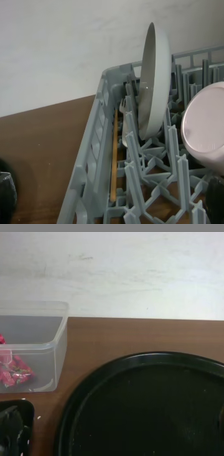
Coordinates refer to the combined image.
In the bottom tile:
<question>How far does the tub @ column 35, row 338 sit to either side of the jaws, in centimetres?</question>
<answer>20cm left</answer>
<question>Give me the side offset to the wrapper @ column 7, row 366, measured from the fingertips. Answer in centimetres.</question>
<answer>17cm left</answer>
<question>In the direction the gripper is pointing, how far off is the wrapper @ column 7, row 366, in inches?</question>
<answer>~7in</answer>
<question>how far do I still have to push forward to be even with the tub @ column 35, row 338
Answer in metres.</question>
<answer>~0.35m</answer>
